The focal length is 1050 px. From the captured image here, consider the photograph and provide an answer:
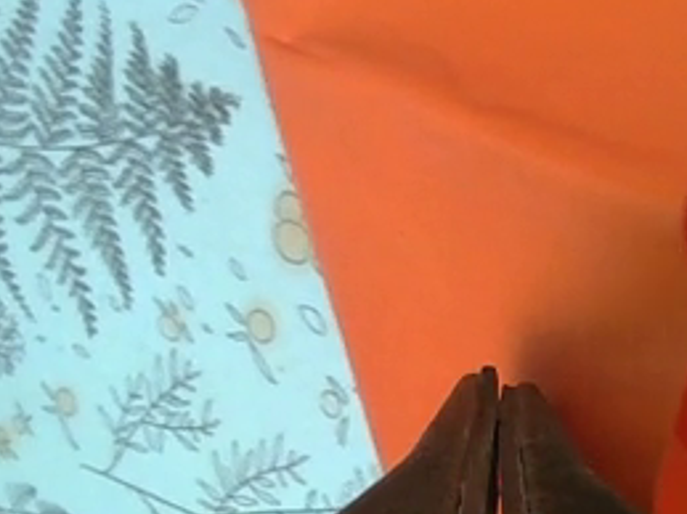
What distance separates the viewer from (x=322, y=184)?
0.215 meters

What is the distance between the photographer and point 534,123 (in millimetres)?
175

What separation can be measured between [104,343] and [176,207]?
0.169ft

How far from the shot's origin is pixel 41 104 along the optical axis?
0.296 meters

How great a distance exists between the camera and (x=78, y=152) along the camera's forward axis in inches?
11.35

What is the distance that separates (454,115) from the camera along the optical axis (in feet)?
0.605

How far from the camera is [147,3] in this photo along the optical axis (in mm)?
260

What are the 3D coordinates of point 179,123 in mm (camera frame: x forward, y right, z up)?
(258, -38, 32)

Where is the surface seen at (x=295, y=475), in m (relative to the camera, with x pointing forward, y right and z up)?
(0.250, -0.011, -0.052)

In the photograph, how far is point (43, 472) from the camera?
326 millimetres

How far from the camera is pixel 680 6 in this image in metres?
0.159

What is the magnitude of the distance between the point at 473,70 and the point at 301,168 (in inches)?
2.03

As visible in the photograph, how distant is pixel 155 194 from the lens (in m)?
0.269

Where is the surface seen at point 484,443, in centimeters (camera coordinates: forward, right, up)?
(11.6, 1.6, -2.1)

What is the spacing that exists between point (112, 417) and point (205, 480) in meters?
0.039
